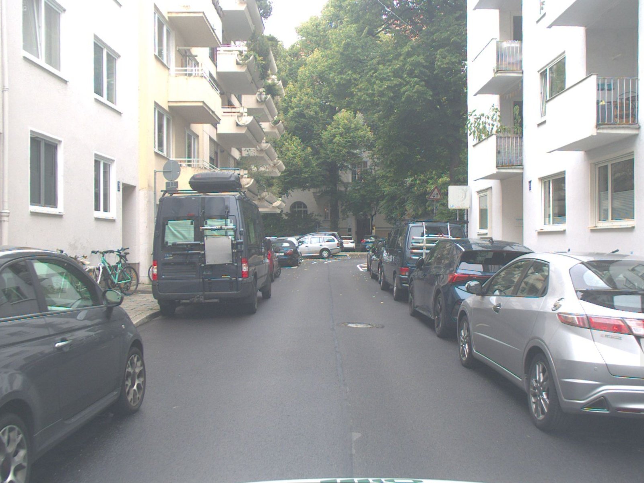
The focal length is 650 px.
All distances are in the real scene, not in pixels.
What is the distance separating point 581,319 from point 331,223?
66.4 m

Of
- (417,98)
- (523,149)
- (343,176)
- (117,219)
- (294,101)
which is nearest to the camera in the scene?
(117,219)

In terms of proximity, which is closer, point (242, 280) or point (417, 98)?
point (242, 280)

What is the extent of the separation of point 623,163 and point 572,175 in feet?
3.69

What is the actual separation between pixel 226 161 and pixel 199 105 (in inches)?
462

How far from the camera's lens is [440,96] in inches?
1273

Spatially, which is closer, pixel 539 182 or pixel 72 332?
pixel 72 332

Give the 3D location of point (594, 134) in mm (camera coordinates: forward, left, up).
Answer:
(11792, -5003, 1870)

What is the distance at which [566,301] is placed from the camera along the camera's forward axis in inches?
217

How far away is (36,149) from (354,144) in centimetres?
4812

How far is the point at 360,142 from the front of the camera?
55945 mm

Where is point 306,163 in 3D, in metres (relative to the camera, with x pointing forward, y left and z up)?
(57.82, 1.40, 6.62)

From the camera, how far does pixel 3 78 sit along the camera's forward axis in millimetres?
11327

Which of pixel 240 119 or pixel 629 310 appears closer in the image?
pixel 629 310

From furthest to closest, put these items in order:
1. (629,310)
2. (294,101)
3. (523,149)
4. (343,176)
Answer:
1. (343,176)
2. (294,101)
3. (523,149)
4. (629,310)

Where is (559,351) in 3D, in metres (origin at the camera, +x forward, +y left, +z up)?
(5.14, -1.89, -0.84)

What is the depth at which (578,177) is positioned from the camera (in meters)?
14.7

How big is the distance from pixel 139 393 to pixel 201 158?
2189 cm

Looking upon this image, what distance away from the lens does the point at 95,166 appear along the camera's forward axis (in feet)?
51.4

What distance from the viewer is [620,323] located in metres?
4.68

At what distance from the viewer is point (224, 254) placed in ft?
41.0

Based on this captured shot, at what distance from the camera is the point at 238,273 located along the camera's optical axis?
41.7 ft

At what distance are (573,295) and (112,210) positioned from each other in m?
14.0
